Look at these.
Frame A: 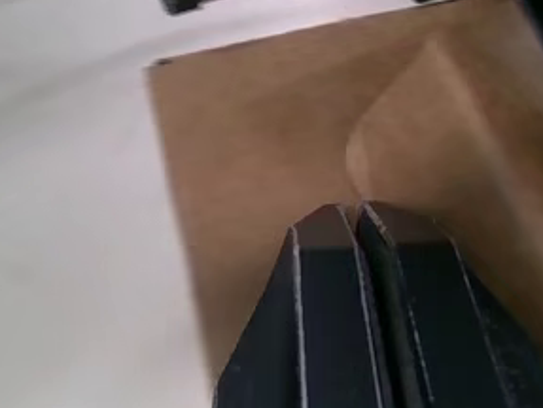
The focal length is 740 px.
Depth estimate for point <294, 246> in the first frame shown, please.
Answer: Approx. 8.8cm
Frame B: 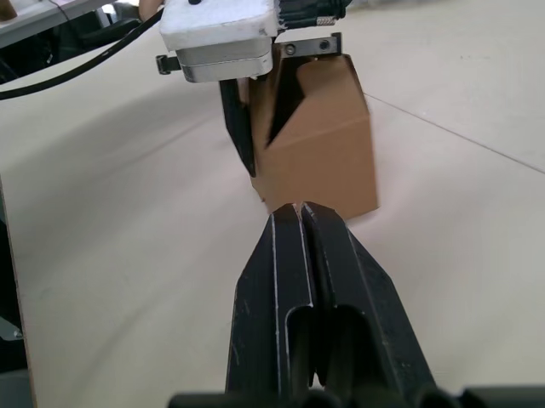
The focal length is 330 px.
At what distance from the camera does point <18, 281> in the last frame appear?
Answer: Approx. 22.1cm
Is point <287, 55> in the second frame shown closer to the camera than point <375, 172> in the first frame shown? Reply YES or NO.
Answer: NO
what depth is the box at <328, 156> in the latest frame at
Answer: Approx. 17.4cm
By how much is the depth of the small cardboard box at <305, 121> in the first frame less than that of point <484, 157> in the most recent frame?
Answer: 12.3cm
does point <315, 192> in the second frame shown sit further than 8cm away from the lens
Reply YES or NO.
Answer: YES
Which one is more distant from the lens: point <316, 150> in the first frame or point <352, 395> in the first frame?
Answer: Point <316, 150> in the first frame
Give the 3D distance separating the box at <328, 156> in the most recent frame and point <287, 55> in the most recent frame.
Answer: Approx. 5.4cm
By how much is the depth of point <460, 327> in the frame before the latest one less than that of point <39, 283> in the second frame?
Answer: 14.5cm
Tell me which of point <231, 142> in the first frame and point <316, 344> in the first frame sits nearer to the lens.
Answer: Point <316, 344> in the first frame
